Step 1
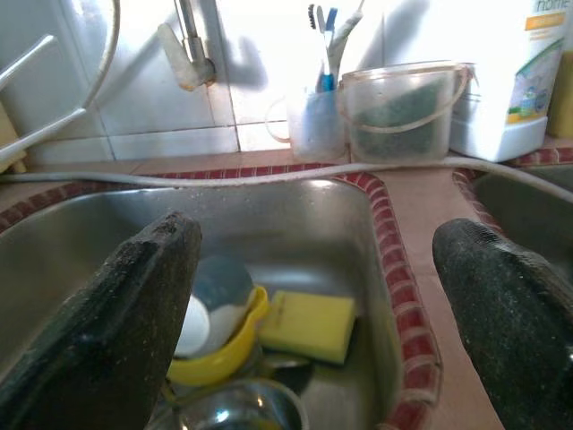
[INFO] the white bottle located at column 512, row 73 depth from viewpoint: 0.31 m
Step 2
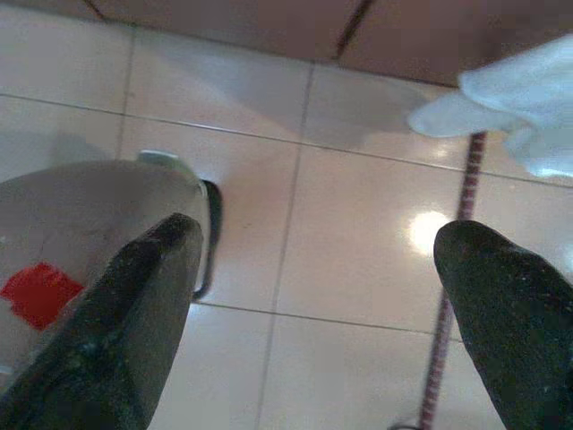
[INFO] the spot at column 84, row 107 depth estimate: 0.58 m
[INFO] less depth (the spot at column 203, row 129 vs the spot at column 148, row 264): the spot at column 148, row 264
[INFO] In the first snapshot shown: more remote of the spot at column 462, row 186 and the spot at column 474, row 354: the spot at column 462, row 186
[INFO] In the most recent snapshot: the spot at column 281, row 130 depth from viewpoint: 0.59 m
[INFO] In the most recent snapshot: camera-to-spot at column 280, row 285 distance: 0.62 m
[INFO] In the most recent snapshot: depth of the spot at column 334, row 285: 0.62 m
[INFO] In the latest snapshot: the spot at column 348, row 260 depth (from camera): 0.62 m
